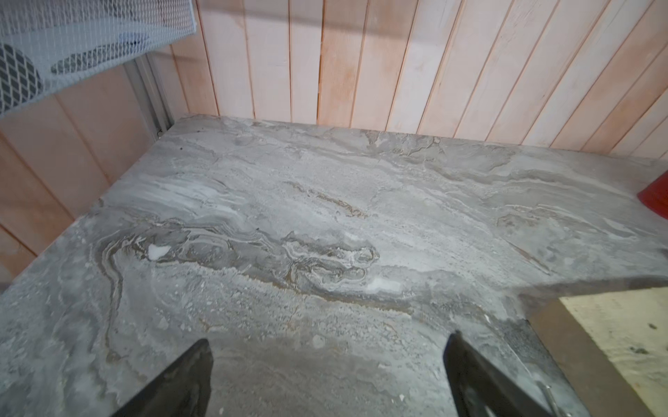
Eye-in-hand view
<question>How much reach is still needed along the approach axis to get level with the wooden block at [602, 333]? Roughly is fine.</question>
<answer>The axial distance from the jaws to the wooden block at [602, 333] is 0.06 m.</answer>
<question>Please say whether the wooden block at [602, 333] lies to the right of the robot's hand. Answer yes or no.</question>
<answer>yes</answer>
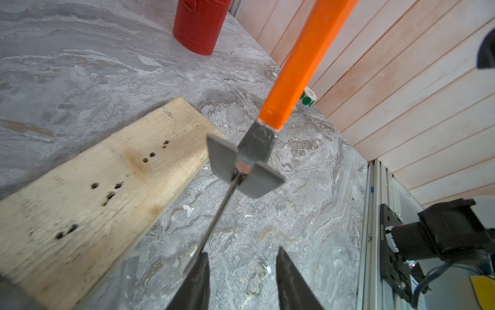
<question>Please say whether the pale rectangular wooden block at [57, 268] lies to the right of the robot's hand. Answer yes or no.</question>
<answer>no</answer>
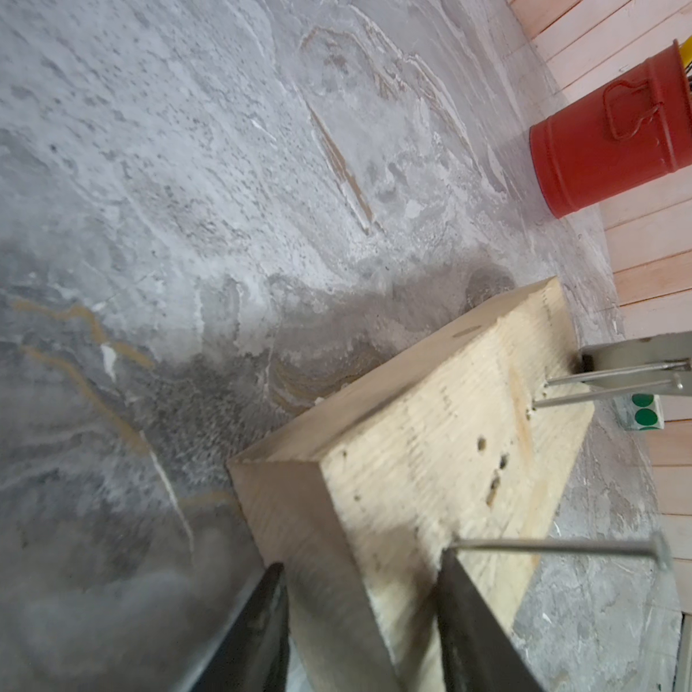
<question>Please say whether the block at [424, 459] lies to the right of the robot's hand. Answer yes or no.</question>
<answer>yes</answer>
